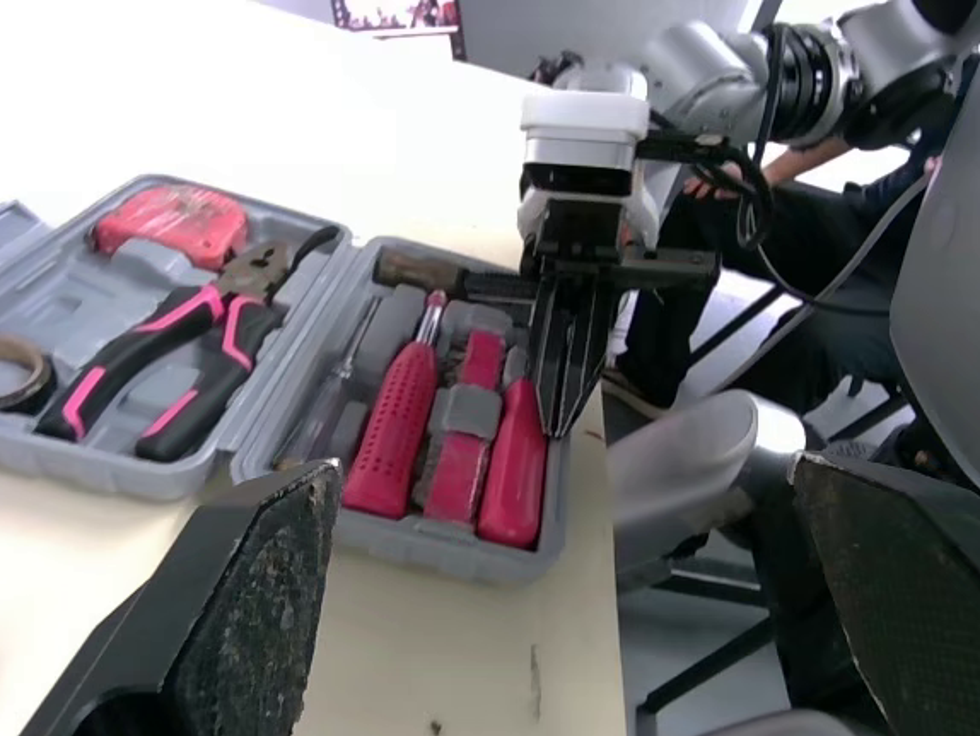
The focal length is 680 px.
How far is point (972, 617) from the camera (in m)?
0.065
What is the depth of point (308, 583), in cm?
8.8
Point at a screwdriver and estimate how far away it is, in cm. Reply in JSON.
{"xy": [378, 487], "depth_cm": 22.7}
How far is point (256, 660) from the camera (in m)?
0.070
